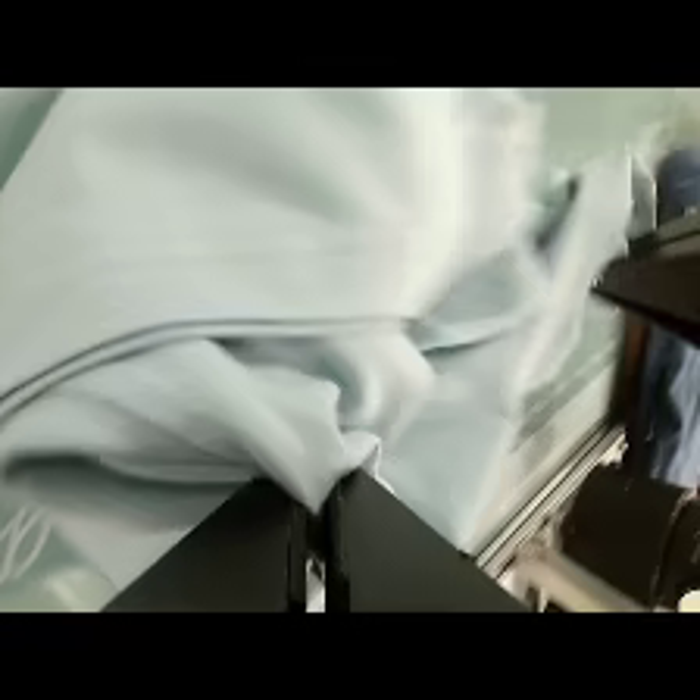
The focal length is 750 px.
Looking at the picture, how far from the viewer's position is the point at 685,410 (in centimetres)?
69.0

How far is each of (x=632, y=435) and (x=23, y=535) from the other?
0.614m

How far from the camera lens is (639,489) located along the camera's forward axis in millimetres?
581

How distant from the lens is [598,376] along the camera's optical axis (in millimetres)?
630

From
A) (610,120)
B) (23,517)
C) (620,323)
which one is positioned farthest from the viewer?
(620,323)

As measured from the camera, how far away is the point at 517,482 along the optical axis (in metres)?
0.538

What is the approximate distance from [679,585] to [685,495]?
0.071m

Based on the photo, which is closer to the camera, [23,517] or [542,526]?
[23,517]

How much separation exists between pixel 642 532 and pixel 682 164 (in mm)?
315

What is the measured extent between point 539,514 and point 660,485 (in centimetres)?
9.8

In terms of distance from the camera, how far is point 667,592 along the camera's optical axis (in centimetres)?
51.7

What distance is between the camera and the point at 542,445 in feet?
1.843

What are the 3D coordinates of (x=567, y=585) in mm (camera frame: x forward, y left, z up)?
(528, -169, -158)

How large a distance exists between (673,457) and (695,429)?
35mm

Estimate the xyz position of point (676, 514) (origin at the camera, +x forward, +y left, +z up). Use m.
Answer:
(0.544, -0.254, -0.110)

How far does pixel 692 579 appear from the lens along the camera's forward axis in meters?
0.508

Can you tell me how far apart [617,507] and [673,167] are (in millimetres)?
287

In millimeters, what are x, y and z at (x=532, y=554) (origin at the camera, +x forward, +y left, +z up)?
(556, -153, -143)

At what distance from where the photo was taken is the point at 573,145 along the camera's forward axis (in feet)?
1.485

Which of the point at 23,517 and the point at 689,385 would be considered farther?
the point at 689,385

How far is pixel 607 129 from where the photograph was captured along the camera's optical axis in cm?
49.1

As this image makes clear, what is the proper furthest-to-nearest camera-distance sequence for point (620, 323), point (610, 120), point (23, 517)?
1. point (620, 323)
2. point (610, 120)
3. point (23, 517)
